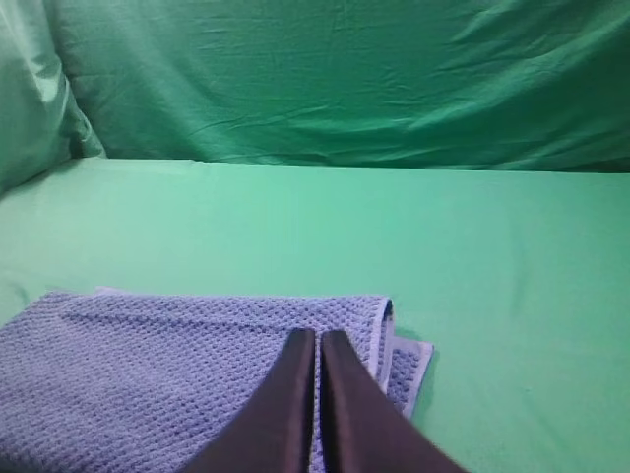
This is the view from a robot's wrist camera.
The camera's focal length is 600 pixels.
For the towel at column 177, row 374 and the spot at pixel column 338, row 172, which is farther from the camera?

the spot at pixel column 338, row 172

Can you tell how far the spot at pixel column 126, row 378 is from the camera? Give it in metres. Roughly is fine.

0.50 metres

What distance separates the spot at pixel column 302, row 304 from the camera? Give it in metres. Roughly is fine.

0.55 metres

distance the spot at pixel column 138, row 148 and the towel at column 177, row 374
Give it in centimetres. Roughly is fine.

63 centimetres

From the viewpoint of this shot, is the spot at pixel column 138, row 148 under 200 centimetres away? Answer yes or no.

yes

